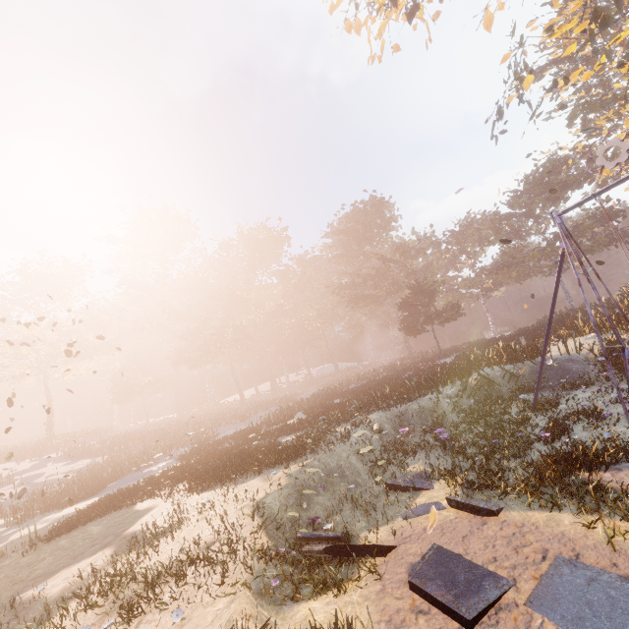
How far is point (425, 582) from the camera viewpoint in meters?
5.20

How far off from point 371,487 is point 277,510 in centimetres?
305

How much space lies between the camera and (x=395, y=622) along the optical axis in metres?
4.75

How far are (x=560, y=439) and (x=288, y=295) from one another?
177ft

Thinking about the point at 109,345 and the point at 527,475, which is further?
the point at 109,345

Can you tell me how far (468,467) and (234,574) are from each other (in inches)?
262

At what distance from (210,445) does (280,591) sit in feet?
64.8

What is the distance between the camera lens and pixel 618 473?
255 inches

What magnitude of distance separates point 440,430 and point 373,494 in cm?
354

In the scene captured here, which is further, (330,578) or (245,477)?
(245,477)

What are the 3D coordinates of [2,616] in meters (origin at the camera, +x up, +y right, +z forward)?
(-8.01, -8.27, 8.34)

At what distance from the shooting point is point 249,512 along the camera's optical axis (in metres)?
8.55

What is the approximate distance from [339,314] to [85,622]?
233 feet

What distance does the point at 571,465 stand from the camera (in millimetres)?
7250

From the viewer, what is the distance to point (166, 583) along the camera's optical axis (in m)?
6.91

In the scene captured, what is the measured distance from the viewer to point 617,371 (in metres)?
12.4

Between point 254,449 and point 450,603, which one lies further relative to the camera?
point 254,449

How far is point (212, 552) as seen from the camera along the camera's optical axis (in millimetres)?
7367

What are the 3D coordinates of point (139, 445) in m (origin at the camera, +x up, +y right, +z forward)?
(-15.20, -20.33, 36.44)

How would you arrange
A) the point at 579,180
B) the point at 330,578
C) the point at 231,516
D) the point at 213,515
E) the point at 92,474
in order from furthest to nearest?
the point at 579,180 > the point at 92,474 > the point at 213,515 > the point at 231,516 > the point at 330,578

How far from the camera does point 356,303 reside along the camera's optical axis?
45469 mm

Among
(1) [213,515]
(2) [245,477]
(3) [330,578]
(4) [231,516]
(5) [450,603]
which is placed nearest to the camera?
(5) [450,603]

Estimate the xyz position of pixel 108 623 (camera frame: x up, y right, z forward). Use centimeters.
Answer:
(-600, -400, 611)
